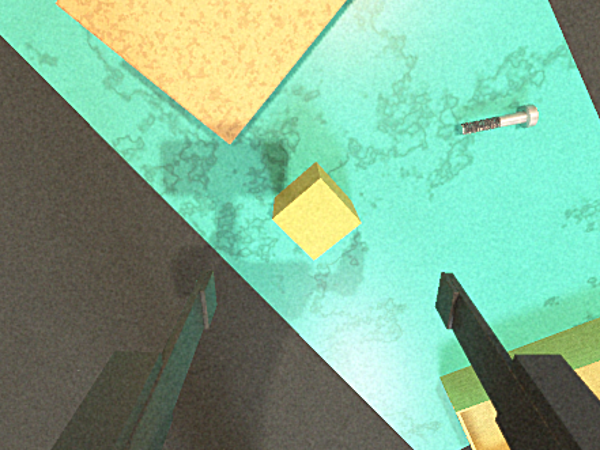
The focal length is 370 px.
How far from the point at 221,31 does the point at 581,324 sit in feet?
1.218

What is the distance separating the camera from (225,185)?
0.265 meters

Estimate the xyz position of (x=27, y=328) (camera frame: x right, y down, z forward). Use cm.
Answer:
(-22.5, 8.5, 31.1)

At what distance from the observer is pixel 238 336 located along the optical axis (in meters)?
0.321

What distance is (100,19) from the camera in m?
0.139

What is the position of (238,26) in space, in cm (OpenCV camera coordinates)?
(-2.4, -7.7, 14.1)

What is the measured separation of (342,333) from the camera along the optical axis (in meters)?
0.322

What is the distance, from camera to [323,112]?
245mm

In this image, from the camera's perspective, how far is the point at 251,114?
0.508ft

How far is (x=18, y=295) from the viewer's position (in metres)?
0.298

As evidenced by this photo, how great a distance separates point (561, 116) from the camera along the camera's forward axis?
0.250 metres

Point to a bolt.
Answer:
(520, 117)

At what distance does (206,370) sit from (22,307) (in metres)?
0.157

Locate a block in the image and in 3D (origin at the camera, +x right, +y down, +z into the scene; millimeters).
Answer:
(314, 211), at (9, -9, 231)
